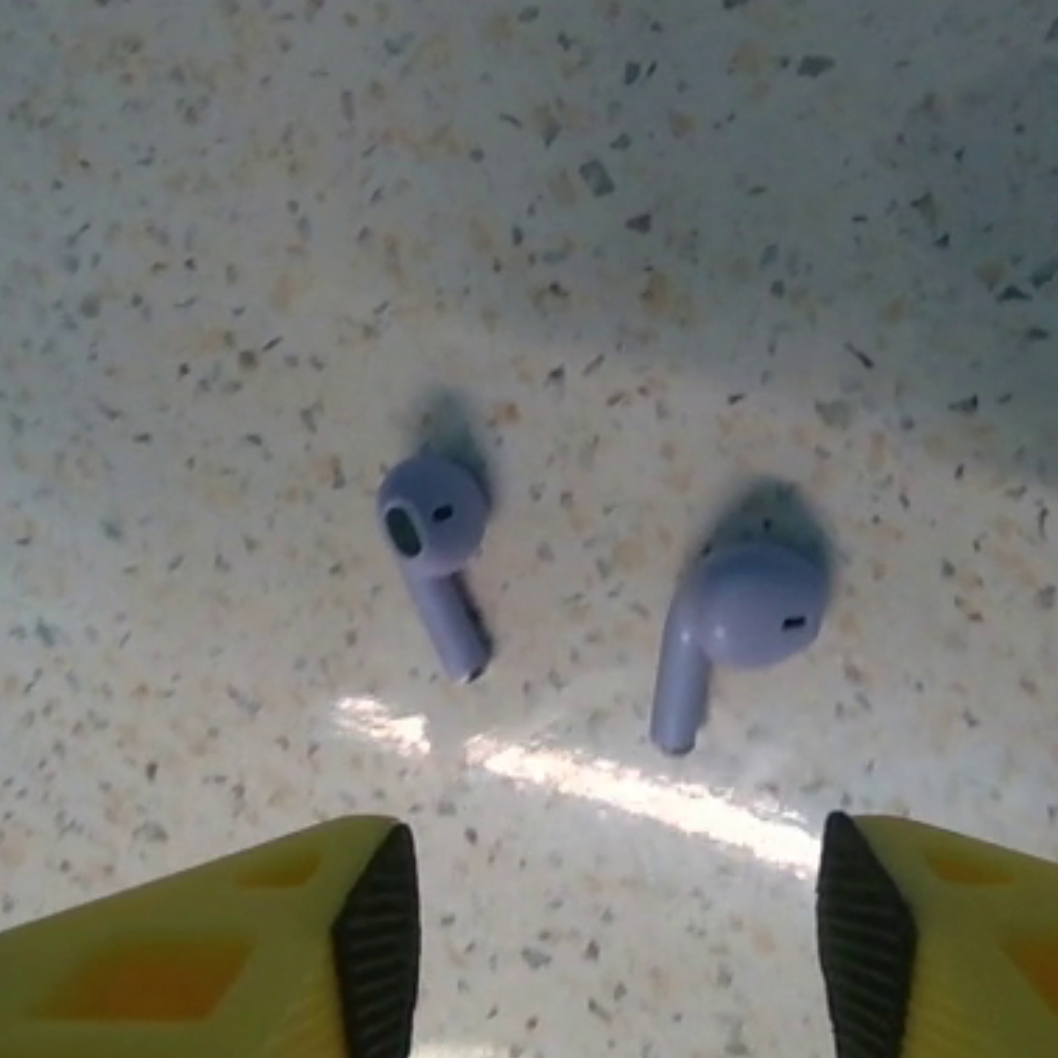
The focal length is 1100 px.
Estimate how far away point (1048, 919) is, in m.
0.069
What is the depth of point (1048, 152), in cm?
11.5
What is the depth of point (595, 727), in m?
0.150
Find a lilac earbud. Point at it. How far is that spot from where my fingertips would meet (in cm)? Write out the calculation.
Where the fingertips would meet: at (617, 869), depth: about 9.3 cm
Lilac earbud: at (749, 607), depth: about 12.7 cm
Ahead = object depth - fingertip depth = 12.7 - 9.3 = 3.4 cm
Right of the fingertips: about 1.6 cm
Down from the fingertips: about -1.8 cm
Total distance = sqrt(ahead^2 + right^2 + down^2) = sqrt(3.4^2 + 1.6^2 + (-1.8)^2) = 4.2 cm
